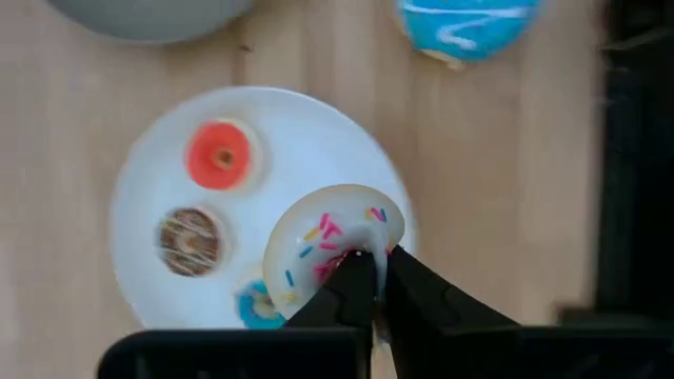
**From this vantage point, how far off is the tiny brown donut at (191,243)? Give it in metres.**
0.22 m.

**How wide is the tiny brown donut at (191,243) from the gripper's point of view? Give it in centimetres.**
4 cm.

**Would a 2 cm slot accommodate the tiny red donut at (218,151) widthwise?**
No.

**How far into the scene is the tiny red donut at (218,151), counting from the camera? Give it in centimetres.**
21 cm.

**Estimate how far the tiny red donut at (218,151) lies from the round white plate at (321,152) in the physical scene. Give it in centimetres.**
7 cm.

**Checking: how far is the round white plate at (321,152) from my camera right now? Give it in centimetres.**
23 cm.

